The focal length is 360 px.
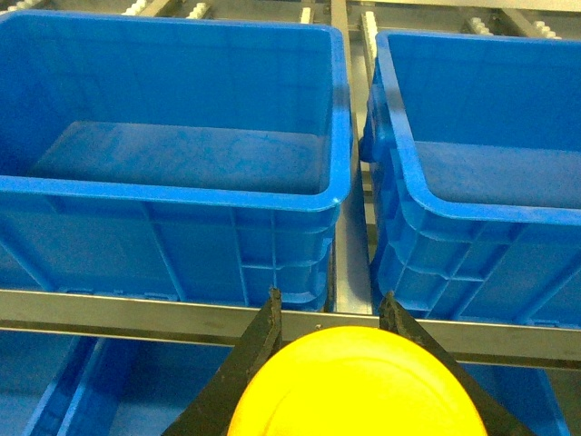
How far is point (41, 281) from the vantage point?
346mm

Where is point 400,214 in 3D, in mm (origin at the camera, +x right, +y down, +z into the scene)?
(84, -13, 299)

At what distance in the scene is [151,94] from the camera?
0.53 m

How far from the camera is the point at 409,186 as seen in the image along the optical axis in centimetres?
25.6

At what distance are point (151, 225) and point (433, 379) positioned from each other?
0.24 m

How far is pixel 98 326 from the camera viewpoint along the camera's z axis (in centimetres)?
39.4

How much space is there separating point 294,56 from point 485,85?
0.26 m

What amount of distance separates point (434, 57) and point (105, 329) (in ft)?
1.67

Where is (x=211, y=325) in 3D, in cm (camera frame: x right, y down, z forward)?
(-8.8, 9.7, 37.3)

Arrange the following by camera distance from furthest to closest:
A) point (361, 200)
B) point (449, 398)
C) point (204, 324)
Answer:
1. point (361, 200)
2. point (204, 324)
3. point (449, 398)

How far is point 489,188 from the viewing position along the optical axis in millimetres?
505

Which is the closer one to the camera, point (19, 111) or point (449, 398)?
point (449, 398)

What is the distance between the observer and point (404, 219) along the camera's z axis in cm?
29.2

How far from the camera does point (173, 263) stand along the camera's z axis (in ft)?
1.02

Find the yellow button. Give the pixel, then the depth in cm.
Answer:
[359,390], 6.3 cm

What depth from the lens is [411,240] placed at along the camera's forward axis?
11.17 inches

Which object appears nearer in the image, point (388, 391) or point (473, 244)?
point (388, 391)

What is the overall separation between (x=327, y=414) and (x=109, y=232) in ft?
0.89
